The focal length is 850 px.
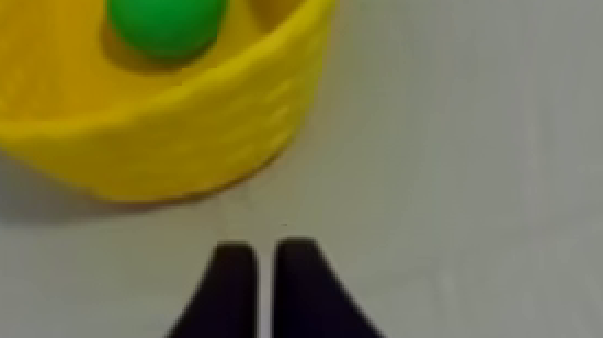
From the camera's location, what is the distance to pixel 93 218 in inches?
17.95

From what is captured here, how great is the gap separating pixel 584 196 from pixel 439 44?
0.122m

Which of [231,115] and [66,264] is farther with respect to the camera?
[66,264]

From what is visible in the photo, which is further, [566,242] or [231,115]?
[566,242]

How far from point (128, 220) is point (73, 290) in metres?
0.048

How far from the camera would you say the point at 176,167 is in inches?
15.70

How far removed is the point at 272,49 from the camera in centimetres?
34.7

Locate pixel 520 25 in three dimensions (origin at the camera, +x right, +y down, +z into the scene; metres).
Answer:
(0.127, -0.082, 0.475)

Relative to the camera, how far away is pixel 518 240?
41.7cm

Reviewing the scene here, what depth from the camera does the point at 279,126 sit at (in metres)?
0.420

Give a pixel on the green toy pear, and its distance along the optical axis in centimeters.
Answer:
[167,1], 44.1 centimeters

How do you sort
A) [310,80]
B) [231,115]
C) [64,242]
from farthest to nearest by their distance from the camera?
[64,242] > [310,80] > [231,115]

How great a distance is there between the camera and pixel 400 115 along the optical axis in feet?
1.511

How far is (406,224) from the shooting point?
0.431 metres

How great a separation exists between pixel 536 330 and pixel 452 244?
0.061m

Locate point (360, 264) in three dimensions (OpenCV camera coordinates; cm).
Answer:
(3.0, 4.8, 42.6)

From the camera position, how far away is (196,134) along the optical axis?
0.375 m

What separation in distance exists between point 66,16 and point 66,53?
0.092ft
